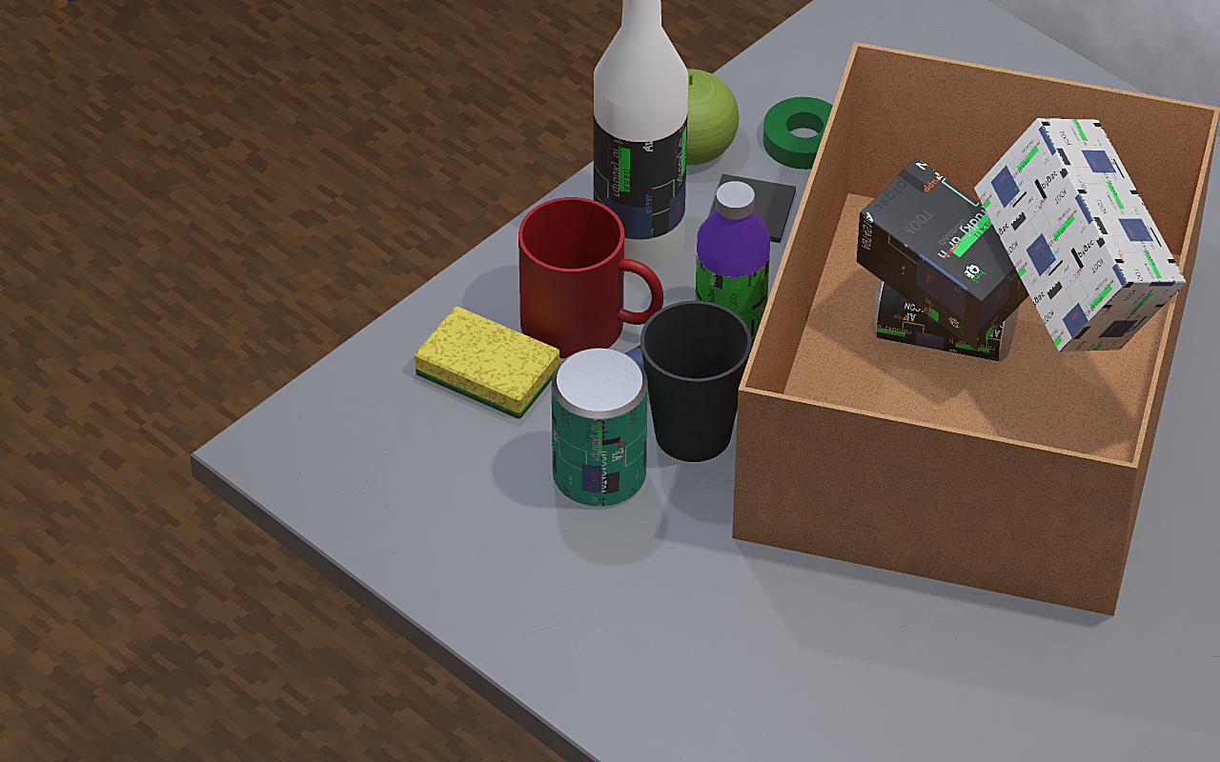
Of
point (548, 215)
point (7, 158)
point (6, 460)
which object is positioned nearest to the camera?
point (548, 215)

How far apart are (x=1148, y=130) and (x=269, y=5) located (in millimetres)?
1719

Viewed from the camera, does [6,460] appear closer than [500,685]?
No

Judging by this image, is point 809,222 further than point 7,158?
No

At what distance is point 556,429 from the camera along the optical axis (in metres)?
2.94

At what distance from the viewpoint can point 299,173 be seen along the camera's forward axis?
4352mm

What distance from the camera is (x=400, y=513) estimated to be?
2.97 m

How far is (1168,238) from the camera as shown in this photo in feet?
10.35

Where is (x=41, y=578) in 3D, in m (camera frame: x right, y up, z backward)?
(-0.589, -0.205, -3.940)

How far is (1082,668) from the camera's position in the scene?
9.408 ft

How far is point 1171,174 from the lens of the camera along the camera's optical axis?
3.10 metres

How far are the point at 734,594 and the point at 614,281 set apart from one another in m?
0.29

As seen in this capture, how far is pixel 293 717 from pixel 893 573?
1.05 meters

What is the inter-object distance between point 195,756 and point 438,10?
113.5 cm

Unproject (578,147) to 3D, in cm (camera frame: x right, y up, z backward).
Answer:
(-3.7, 27.0, -438.4)

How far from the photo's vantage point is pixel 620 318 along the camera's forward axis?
308.1 cm

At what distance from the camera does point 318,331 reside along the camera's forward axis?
4.18 metres
